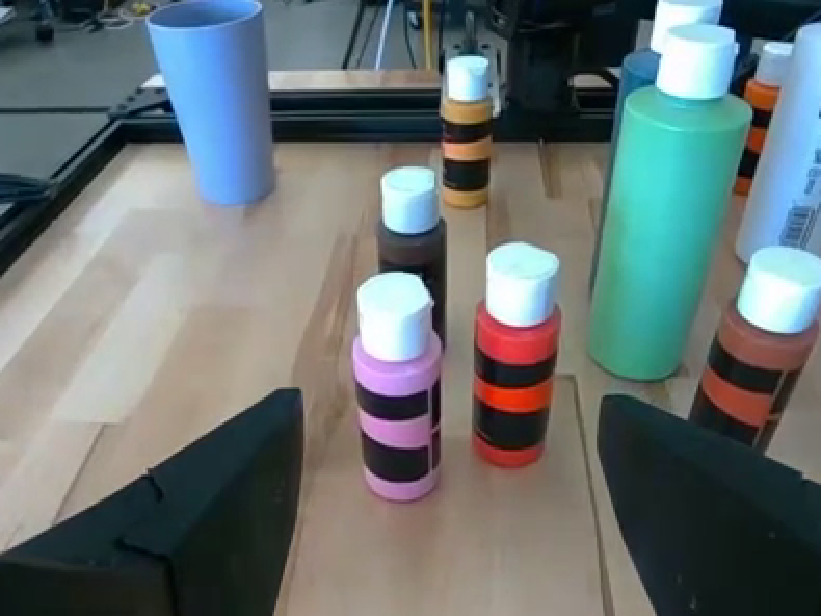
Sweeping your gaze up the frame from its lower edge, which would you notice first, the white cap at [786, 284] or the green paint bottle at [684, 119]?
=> the white cap
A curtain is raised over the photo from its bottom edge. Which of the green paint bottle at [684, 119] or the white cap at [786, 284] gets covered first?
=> the white cap
